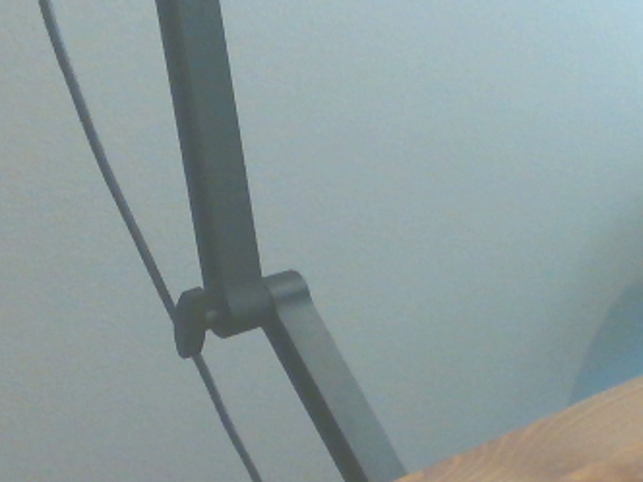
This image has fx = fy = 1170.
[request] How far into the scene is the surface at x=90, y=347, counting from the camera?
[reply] 71.6 cm.
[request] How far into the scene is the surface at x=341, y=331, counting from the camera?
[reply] 84.9 cm.
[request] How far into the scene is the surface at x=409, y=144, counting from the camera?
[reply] 82.9 cm.
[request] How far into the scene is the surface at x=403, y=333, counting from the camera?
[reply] 89.0 cm.
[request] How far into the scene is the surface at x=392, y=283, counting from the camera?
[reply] 86.4 cm.
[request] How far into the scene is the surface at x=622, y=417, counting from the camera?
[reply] 55.2 cm.
